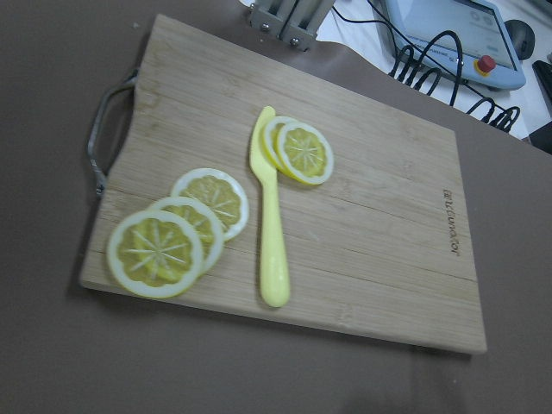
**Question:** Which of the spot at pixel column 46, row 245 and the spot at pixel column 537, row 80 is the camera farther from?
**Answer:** The spot at pixel column 537, row 80.

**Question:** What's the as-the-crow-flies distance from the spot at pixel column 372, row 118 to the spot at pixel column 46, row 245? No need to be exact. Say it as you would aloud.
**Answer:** Thirty-one centimetres.

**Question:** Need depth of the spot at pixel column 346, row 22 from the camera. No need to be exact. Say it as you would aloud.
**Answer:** Sixty-four centimetres.

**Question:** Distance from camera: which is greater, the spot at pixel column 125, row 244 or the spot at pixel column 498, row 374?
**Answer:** The spot at pixel column 498, row 374.

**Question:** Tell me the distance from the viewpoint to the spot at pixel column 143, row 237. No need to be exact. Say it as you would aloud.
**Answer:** Twenty-six centimetres.

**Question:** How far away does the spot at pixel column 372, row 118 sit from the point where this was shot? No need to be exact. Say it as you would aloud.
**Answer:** Forty centimetres.

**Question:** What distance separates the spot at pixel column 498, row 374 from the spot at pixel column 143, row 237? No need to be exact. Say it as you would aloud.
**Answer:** Thirty-three centimetres.

